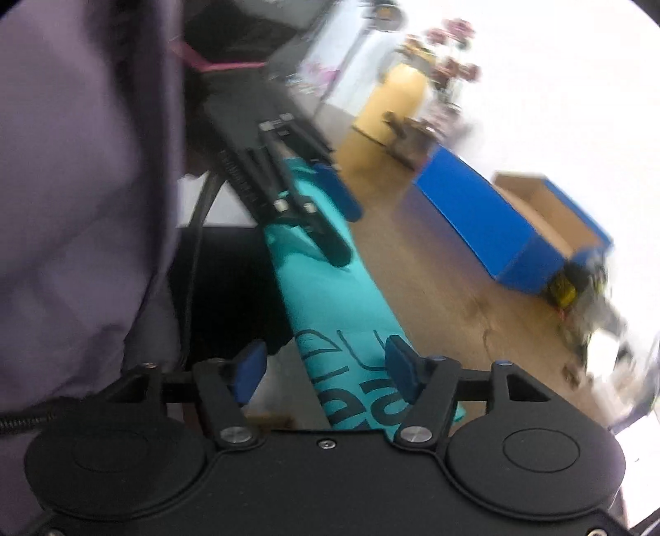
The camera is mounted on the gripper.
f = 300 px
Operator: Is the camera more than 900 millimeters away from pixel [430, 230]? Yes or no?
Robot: No
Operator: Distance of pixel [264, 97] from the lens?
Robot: 201 millimeters
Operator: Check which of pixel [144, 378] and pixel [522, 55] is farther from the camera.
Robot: Pixel [522, 55]
